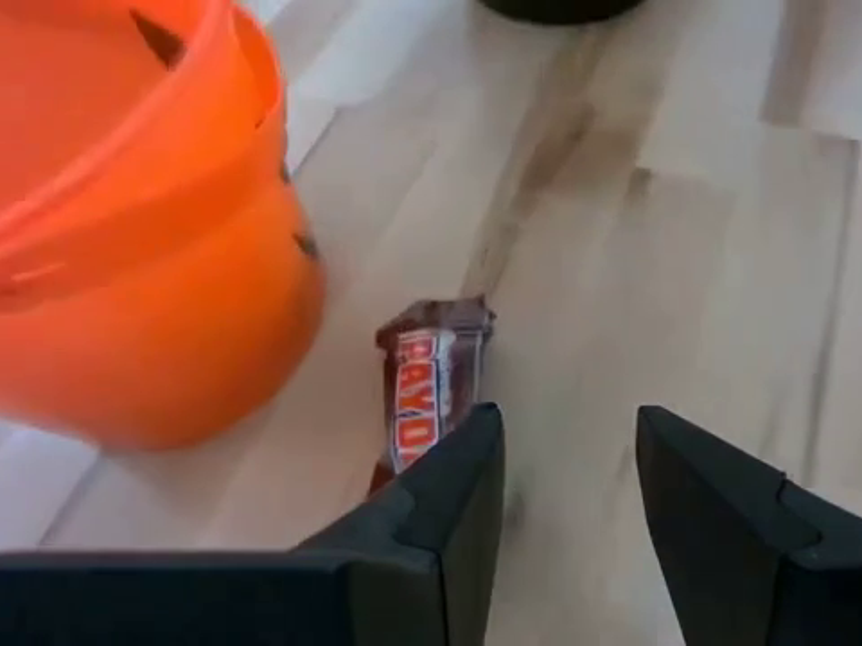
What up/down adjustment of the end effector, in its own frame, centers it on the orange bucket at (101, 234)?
Move the gripper 3.5 cm up.
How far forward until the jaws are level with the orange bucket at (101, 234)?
1.1 cm or so.
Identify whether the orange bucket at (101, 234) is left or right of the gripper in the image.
Left, judging by the image.
